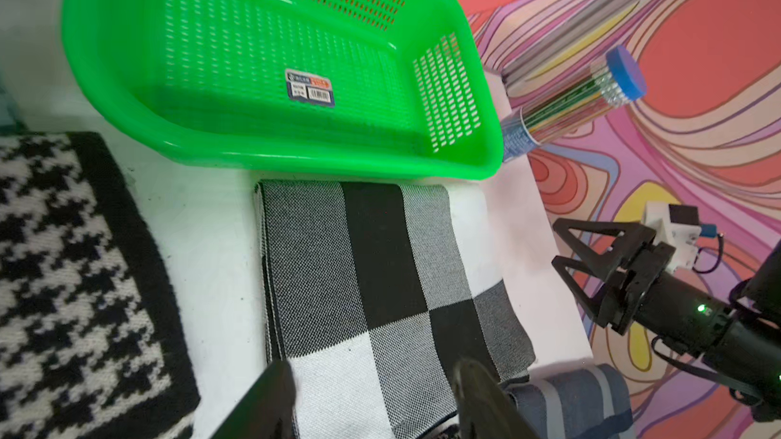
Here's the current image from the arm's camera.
sideways alignment to the small houndstooth scarf at (27,274):
17.5 cm to the left
forward reach from the fingertips to the small houndstooth scarf at (27,274):
6.6 cm
